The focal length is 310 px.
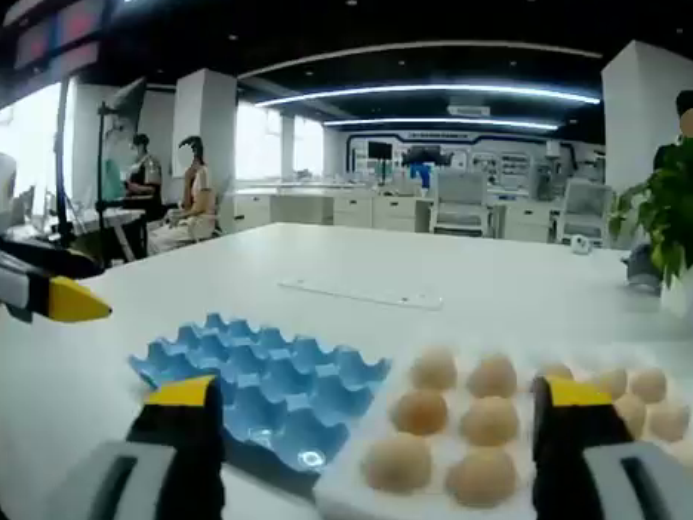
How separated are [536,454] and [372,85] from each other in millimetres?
5445

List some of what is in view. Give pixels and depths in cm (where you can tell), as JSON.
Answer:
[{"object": "white tray", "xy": [404, 516]}, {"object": "blue egg tray", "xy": [256, 382], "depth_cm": 23.0}]

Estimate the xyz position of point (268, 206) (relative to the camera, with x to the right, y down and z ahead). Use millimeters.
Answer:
(-836, -557, 3218)

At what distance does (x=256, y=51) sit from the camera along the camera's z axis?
3.283m

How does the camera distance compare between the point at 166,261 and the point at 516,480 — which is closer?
the point at 516,480

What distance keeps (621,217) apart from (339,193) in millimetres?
2585

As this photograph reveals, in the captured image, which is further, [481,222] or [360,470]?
[481,222]

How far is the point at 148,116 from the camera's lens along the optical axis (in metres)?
3.731

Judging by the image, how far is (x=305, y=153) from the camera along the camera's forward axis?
5603 mm

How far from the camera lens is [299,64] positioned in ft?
12.463

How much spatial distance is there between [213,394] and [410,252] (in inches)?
28.38

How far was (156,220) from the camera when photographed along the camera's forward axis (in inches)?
89.35

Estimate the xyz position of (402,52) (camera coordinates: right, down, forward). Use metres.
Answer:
(0.676, -2.733, 3.398)

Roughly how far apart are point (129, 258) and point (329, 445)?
2254mm

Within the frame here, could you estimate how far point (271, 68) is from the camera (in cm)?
381.9

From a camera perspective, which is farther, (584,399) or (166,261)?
(166,261)

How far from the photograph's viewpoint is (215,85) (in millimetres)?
3596

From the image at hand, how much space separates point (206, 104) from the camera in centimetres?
355.4
